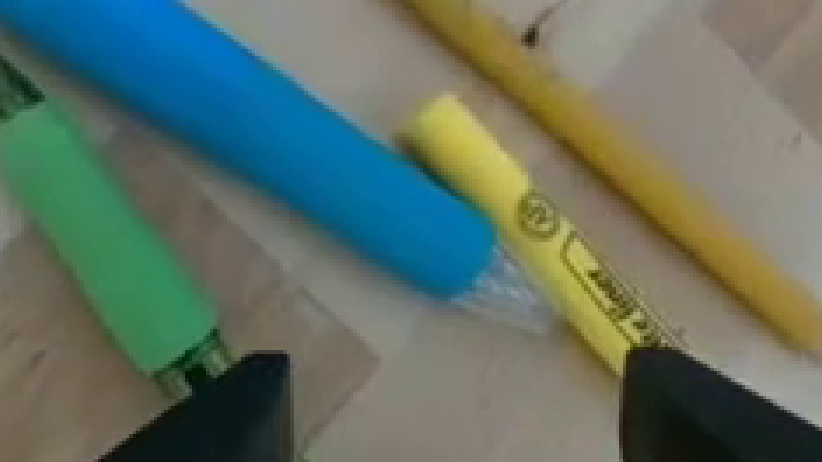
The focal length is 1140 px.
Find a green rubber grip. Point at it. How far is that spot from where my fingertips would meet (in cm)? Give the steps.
Where the fingertips would meet: pixel (466, 405), depth ≈ 11.0 cm
Green rubber grip: pixel (155, 306), depth ≈ 13.6 cm
Forward = object depth − fingertip depth = 13.6 − 11.0 = 2.6 cm
Right of the fingertips ≈ -3.5 cm
Down from the fingertips ≈ -0.7 cm
Straight-line distance = √(forward² + right² + down²) = √(2.6² + (-3.5)² + (-0.7)²) = 4.4 cm
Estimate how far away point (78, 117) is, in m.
0.144
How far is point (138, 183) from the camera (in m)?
0.145
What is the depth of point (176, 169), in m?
0.147
